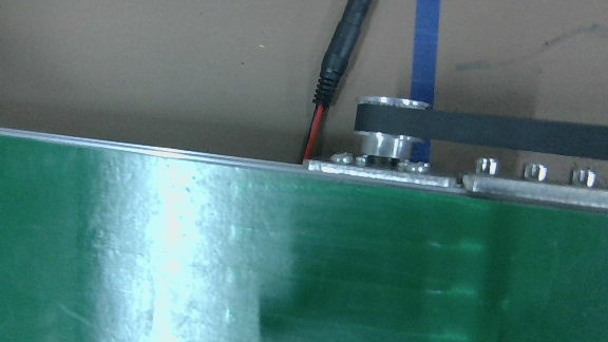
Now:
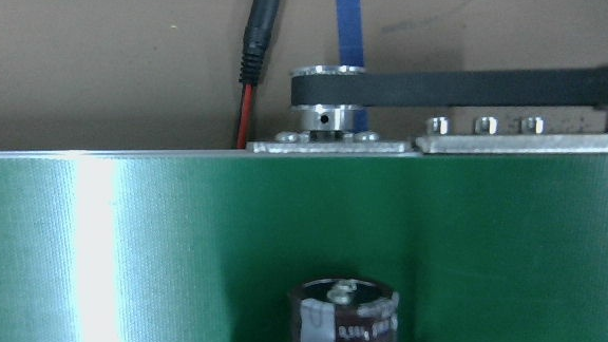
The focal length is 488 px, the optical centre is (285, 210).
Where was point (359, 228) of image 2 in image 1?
[396, 252]
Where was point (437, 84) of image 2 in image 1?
[492, 127]
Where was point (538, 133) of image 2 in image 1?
[587, 186]
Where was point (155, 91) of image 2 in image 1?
[237, 102]
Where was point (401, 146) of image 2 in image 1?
[446, 181]
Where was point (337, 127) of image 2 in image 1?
[394, 155]
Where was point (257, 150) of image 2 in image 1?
[311, 167]
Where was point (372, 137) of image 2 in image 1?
[420, 169]
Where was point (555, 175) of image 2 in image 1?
[598, 230]
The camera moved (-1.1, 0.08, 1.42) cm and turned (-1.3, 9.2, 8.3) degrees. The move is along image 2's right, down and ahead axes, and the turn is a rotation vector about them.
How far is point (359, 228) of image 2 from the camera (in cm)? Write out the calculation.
Same point in image 1: (396, 252)
Lens distortion: small
Corrected for the turn = (396, 252) rotated by (1.3, -9.2, -8.3) degrees = (320, 230)
Shift in x = 320 − 359 = -39 px
Pixels from centre = 320 − 285 = 35 px
Depth = (focal length × move right − pixels from centre × move ahead) / shift = (488 × (-1.1) − 35 × 1.42) / (-39) = (-536.8 − 49.7) / (-39) = -586.5 / (-39) = 15.0 cm
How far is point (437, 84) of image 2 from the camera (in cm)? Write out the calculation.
Same point in image 1: (492, 127)
Lens distortion: small
Corrected for the turn = (492, 127) rotated by (1.3, -9.2, -8.3) degrees = (392, 98)
Shift in x = 392 − 437 = -45 px
Pixels from centre = 392 − 285 = 107 px
Depth = (focal length × move right − pixels from centre × move ahead) / shift = (488 × (-1.1) − 107 × 1.42) / (-45) = (-536.8 − 151.94) / (-45) = -688.74 / (-45) = 15.3 cm
